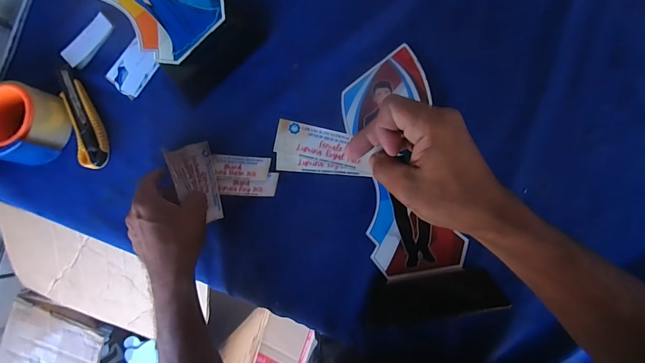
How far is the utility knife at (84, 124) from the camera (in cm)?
45.7
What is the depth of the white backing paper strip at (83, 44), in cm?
46.6
